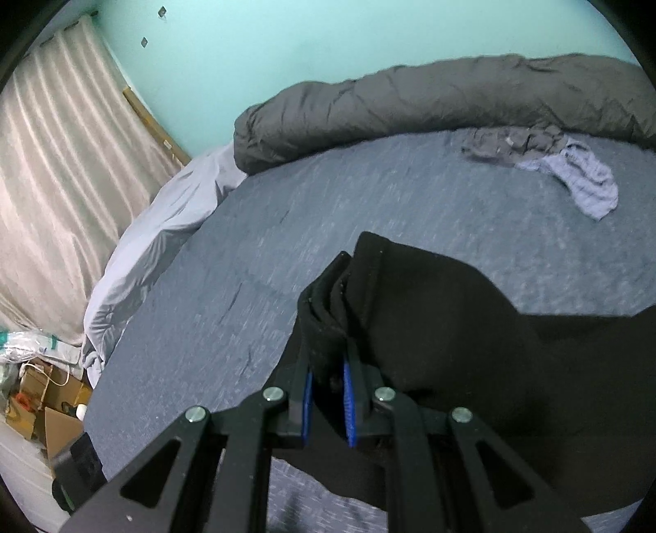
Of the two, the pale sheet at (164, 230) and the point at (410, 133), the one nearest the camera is the point at (410, 133).
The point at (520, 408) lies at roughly 106 millimeters from the camera.
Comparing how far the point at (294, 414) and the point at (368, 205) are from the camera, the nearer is the point at (294, 414).
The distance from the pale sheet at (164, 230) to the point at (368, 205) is 674 millimeters.
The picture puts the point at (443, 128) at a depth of 516 millimeters.
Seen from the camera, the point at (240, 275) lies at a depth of 490 millimeters.
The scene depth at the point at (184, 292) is 556 millimeters.
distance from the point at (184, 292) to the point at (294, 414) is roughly 594 millimeters
